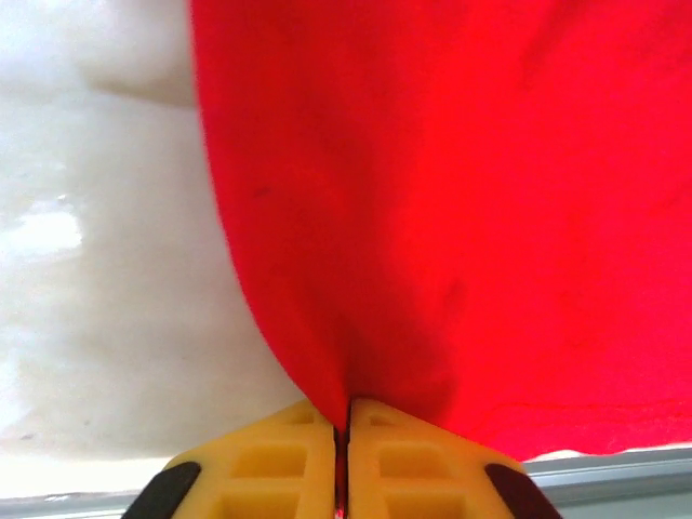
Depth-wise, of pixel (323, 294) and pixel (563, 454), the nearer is pixel (323, 294).
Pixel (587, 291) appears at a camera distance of 3.6 in.
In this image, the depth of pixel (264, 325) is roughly 3.1 in.
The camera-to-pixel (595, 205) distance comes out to 3.2 in.
